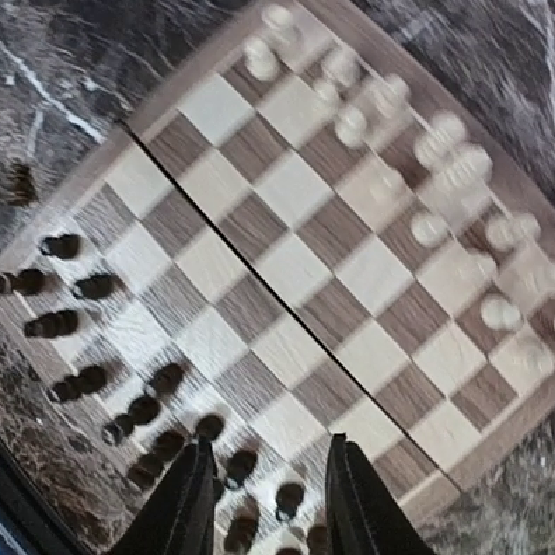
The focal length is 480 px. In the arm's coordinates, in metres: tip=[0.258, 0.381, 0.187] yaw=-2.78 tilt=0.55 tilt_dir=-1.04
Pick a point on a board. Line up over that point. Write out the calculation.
Board: at (279, 281)
Where the gripper would land: (301, 346)
Gap right in the image ≈ -0.012 m
Gap up in the image ≈ 0.034 m
Image right, in the arm's axes = (cos(yaw), sin(yaw)) = (cos(-2.78), sin(-2.78)) = (-0.935, -0.354)
Image up, in the arm's axes = (-sin(yaw), cos(yaw)) = (0.354, -0.935)
Move = gap right * image right + gap up * image up = -0.012 * (-0.935, -0.354) + 0.034 * (0.354, -0.935) = (0.023, -0.028) m
Target = tip + move = (0.258, 0.381) + (0.023, -0.028) = (0.281, 0.353) m
Distance to move = sqrt(0.023^2 + (-0.028)^2) = 0.036 m
Already lined up (within 0.02 m)? 0.036 >= 0.02, so no
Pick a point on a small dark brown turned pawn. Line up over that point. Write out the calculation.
Small dark brown turned pawn: at (243, 463)
Where the gripper would land: (301, 346)
Gap right in the image ≈ -0.031 m
Gap up in the image ≈ -0.064 m
Image right, in the arm's axes = (cos(yaw), sin(yaw)) = (cos(-2.78), sin(-2.78)) = (-0.935, -0.354)
Image up, in the arm's axes = (-sin(yaw), cos(yaw)) = (0.354, -0.935)
Move = gap right * image right + gap up * image up = -0.031 * (-0.935, -0.354) + (-0.064) * (0.354, -0.935) = (0.006, 0.071) m
Target = tip + move = (0.258, 0.381) + (0.006, 0.071) = (0.264, 0.452) m
Distance to move = sqrt(0.006^2 + 0.071^2) = 0.071 m
Already lined up (within 0.02 m)? 0.071 >= 0.02, so no
